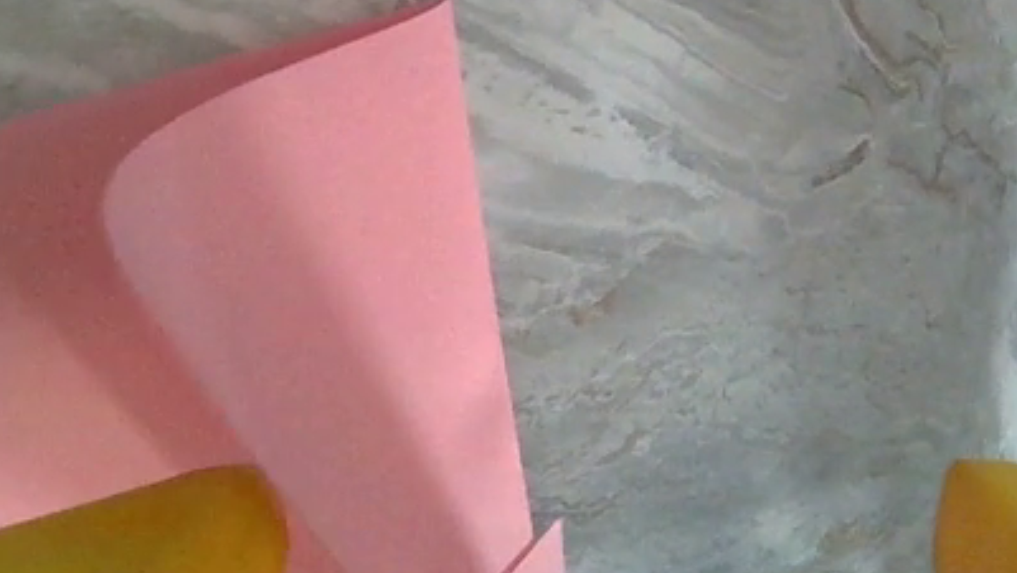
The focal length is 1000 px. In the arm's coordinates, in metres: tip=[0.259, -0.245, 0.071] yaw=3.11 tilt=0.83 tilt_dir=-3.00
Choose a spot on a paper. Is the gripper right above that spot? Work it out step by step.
Paper: pixel (211, 264)
Going straight down, the gripper lands at: (321, 343)
Error right in the image ≈ -0.012 m
Error up in the image ≈ 0.016 m
Image right, in the arm's axes = (cos(yaw), sin(yaw)) = (cos(3.11), sin(3.11)) = (-1.000, 0.032)
Image up, in the arm's axes = (-sin(yaw), cos(yaw)) = (-0.032, -1.000)
Move = error right * image right + error up * image up = -0.012 * (-1.000, 0.032) + 0.016 * (-0.032, -1.000) = (0.011, -0.016) m
Target = tip + move = (0.259, -0.245) + (0.011, -0.016) = (0.270, -0.261) m
Length of the move = sqrt(0.011^2 + (-0.016)^2) = 0.019 m
Lined up (within 0.02 m)? 0.019 < 0.02, so yes
